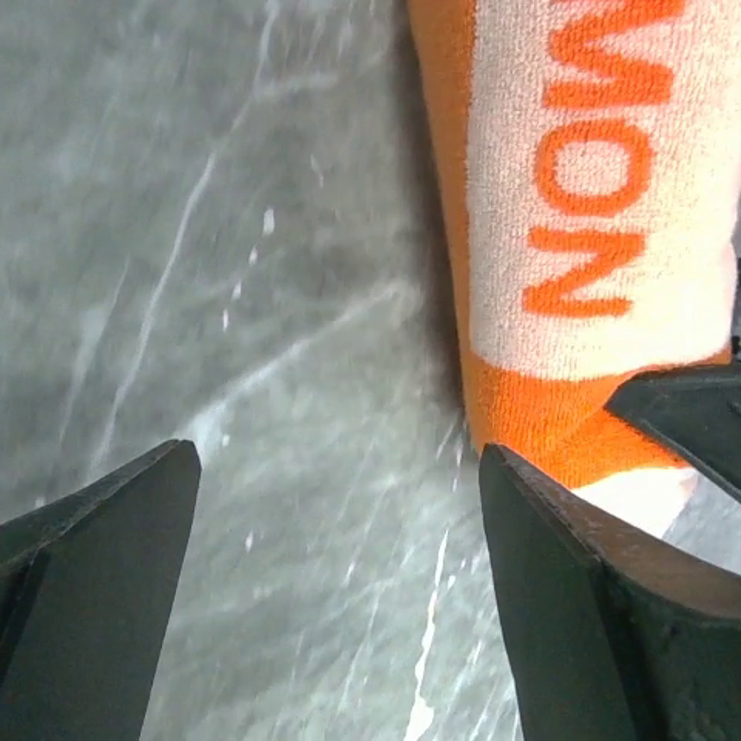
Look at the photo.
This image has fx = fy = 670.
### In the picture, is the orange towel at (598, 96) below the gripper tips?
No

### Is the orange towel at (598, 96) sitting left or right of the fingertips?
Right

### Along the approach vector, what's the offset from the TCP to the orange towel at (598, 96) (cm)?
About 7.6 cm

